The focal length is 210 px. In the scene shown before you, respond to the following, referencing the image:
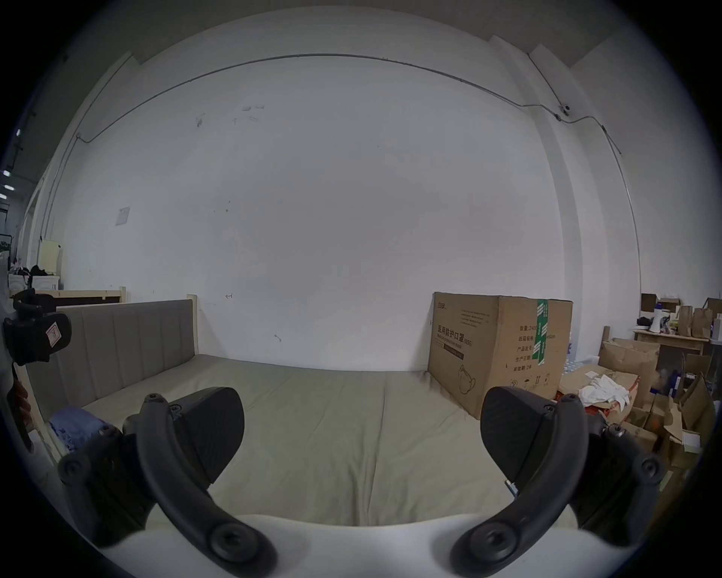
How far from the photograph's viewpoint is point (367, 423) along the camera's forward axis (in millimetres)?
662

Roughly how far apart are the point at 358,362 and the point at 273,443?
0.757 m

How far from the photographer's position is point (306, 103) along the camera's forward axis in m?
1.175

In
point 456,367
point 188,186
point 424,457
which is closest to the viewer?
point 424,457

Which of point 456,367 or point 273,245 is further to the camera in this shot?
point 273,245

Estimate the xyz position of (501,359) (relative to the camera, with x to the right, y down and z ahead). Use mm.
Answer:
(522, 263, 655)

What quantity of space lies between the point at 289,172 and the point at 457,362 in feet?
4.704

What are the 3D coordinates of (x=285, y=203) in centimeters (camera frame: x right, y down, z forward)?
(-45.5, -51.6, 117.0)

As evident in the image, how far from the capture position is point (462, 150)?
1.259 meters

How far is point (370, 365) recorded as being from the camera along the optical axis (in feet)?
3.979

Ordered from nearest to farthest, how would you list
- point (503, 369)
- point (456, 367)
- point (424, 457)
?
point (424, 457) → point (503, 369) → point (456, 367)

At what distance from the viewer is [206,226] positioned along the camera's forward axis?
112.3 centimetres

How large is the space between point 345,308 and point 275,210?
72.3cm

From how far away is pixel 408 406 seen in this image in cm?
78.8

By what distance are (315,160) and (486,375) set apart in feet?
4.789

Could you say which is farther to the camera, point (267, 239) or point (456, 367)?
point (267, 239)

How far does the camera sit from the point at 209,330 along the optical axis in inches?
44.30

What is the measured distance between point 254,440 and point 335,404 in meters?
0.369

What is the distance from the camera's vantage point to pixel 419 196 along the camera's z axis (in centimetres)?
123.4

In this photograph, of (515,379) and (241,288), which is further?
(241,288)

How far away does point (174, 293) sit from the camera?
3.599 feet

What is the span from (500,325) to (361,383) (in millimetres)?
706

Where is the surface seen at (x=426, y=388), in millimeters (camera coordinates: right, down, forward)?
(330, 499, 964)
